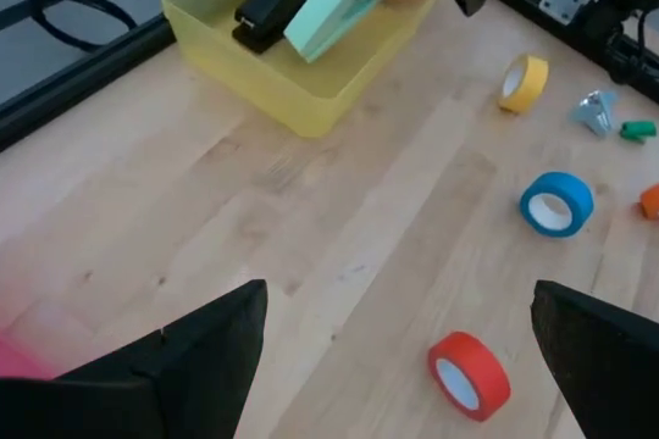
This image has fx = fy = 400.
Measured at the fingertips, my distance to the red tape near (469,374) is 19.1 centimetres.
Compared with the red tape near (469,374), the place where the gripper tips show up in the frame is higher.
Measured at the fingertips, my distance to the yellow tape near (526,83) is 41.4 centimetres.
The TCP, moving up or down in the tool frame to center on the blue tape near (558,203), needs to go 5.6 centimetres down.
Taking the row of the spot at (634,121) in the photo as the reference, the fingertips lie below it.
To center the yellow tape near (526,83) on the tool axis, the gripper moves 17.5 centimetres to the right and 5.3 centimetres up.
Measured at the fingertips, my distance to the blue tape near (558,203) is 33.2 centimetres.
